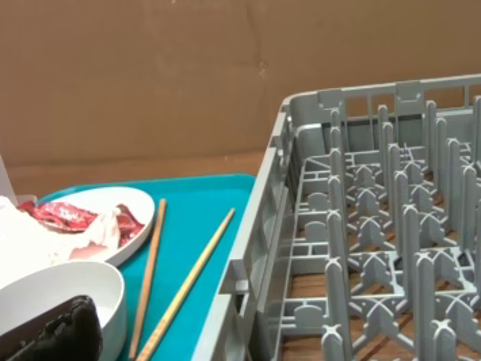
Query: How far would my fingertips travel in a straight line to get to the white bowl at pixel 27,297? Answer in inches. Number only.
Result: 13.8
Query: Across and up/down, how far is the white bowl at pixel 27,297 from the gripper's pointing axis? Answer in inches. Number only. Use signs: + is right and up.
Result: -8.9, -6.9
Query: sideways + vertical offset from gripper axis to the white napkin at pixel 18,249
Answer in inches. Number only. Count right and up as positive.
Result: -11.5, -7.5
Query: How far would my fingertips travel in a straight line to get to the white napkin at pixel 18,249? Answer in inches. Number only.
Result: 17.7
